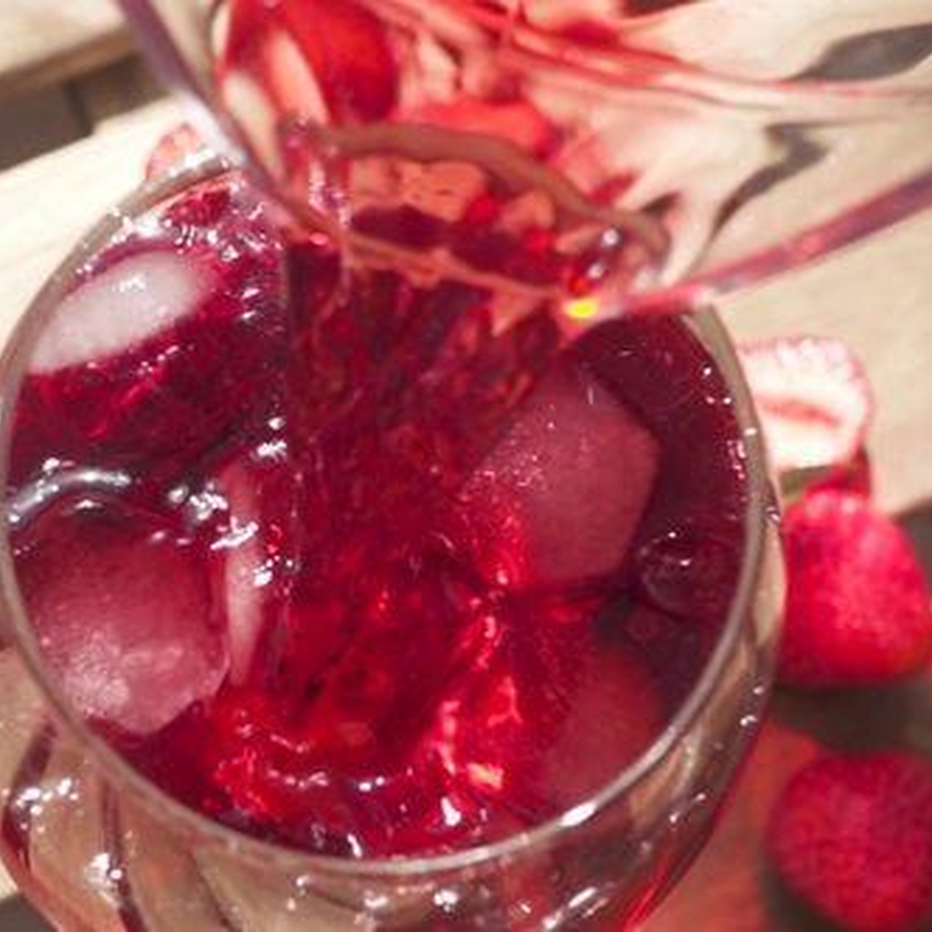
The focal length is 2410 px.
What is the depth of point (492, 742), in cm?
24.6
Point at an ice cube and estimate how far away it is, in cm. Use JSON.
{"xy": [122, 613], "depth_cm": 24.1}
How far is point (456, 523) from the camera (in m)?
0.257
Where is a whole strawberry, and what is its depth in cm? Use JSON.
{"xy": [851, 596], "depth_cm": 28.8}
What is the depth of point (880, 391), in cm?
30.8
